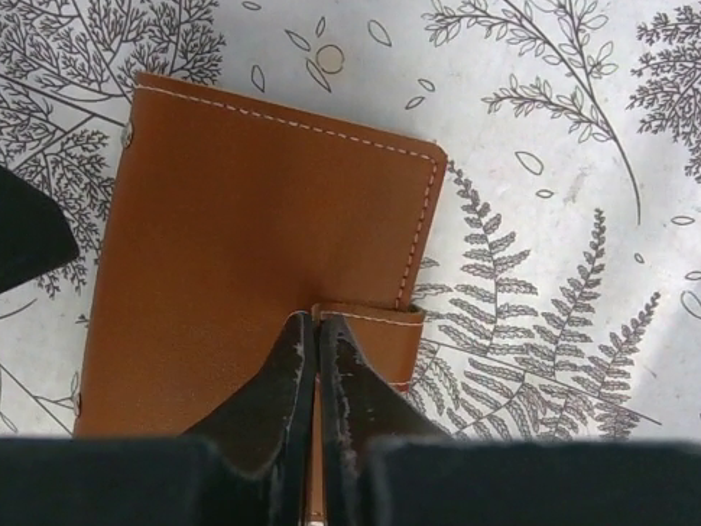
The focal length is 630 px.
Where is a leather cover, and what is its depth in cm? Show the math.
Position in the image: (276, 198)
Edges: (101, 253), (407, 304)
Apparent size = sqrt((407 - 101)**2 + (304 - 253)**2) = 310 px
True size ~ 7.8 cm
Depth = focal length * true size / apparent size = 630 * 7.8 / 310 = 15.9 cm
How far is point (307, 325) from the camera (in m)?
0.135
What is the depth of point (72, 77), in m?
0.166
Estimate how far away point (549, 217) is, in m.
0.166
